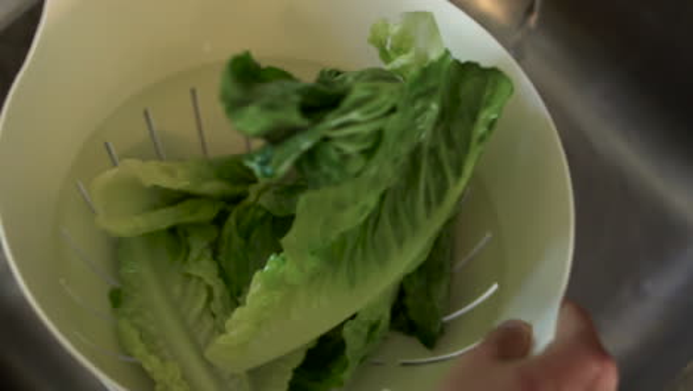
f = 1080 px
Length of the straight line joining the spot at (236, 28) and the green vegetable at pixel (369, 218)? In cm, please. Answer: It's about 15.1cm.
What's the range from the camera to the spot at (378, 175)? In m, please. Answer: Roughly 0.431m.
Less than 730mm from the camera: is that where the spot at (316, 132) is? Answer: Yes.
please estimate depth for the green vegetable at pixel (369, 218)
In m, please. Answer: Roughly 0.462m.
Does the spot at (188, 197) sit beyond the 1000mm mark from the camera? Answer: No.
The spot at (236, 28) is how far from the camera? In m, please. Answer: It's 0.558m away.
